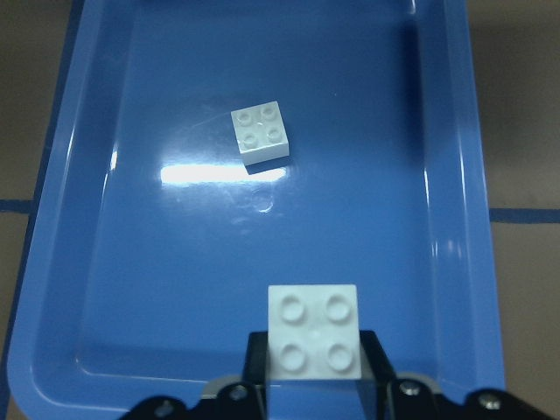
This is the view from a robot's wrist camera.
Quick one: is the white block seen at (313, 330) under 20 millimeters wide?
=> Nope.
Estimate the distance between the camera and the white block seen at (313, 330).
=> 139 millimeters.
